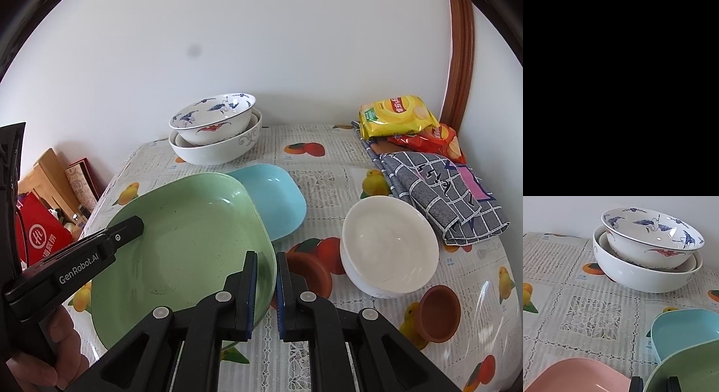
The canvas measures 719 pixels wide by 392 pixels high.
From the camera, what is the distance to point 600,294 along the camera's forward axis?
1.084ft

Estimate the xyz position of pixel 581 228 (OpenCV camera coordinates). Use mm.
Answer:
(-95, -154, 461)

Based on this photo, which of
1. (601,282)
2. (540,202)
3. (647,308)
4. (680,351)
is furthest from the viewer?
(540,202)

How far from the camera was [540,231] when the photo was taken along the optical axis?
465 mm

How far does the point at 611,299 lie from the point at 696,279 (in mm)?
209

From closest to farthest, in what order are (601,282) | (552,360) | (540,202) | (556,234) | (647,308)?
(552,360), (647,308), (601,282), (540,202), (556,234)

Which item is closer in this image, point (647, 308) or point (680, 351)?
point (680, 351)

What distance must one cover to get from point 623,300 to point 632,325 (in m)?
0.06

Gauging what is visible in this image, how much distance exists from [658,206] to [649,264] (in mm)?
194

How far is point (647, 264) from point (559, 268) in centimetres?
16.2

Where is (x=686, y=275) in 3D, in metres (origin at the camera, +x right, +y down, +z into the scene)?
(0.097, -0.029, 0.301)

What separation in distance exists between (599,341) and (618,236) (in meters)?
0.15

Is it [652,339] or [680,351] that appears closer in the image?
[680,351]

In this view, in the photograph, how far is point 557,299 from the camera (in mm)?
305

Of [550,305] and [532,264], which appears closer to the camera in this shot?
[550,305]

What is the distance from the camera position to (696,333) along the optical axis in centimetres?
28.8

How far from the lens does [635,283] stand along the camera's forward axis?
0.31m

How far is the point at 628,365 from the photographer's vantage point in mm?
240

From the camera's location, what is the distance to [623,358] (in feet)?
0.81

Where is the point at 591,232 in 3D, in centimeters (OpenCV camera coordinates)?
(-7.0, -14.4, 46.5)

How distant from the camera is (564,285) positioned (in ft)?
1.09

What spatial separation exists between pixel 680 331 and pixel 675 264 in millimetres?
106

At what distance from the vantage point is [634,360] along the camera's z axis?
0.25m
